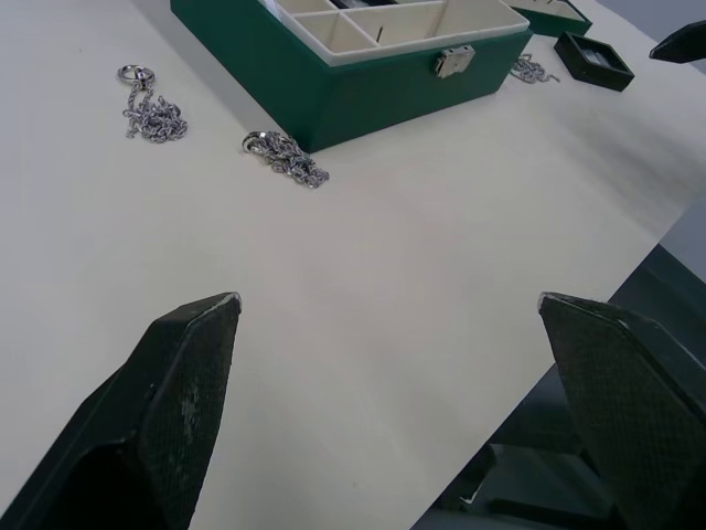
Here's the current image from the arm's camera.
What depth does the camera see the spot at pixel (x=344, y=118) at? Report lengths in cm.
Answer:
26.3 cm or so.
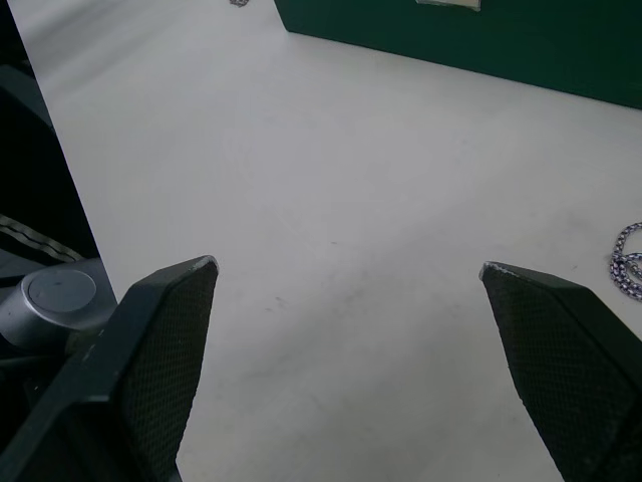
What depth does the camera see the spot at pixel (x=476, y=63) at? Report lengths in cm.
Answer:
19.0 cm or so.
